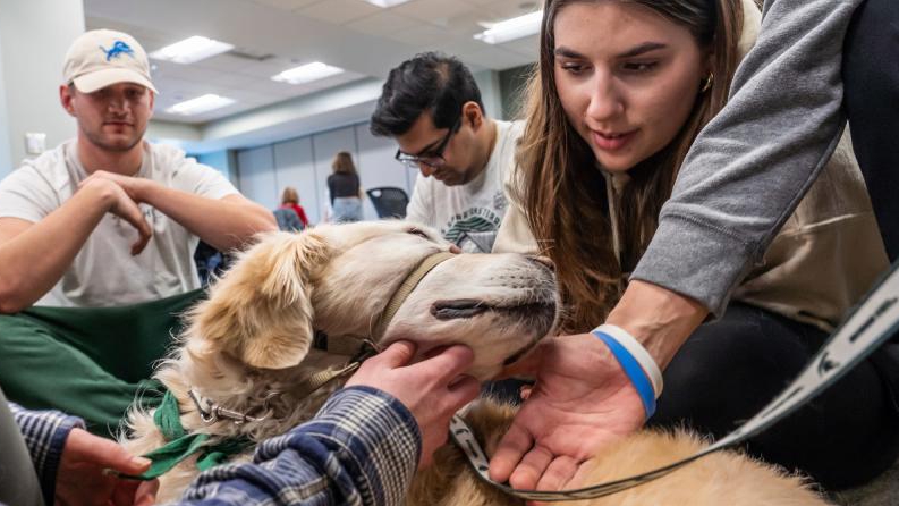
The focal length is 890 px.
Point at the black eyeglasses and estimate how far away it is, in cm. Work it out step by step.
Position in the image: (431, 154)
Edges: (404, 165), (461, 121)
Size in the image = sqrt((461 - 404)**2 + (165 - 121)**2) = 72 px
Real size ~ 11.8 cm
Depth = focal length * real size / size in the image = 890 * 11.8 / 72 = 145.9 cm
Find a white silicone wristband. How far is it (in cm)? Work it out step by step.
Position in the image: (636, 354)
Edges: (609, 325), (662, 394)
Size in the image = sqrt((662 - 609)**2 + (394 - 325)**2) = 87 px
Real size ~ 6.4 cm
Depth = focal length * real size / size in the image = 890 * 6.4 / 87 = 65.5 cm
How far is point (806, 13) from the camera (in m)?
0.657
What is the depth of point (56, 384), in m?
1.023
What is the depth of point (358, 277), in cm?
69.7
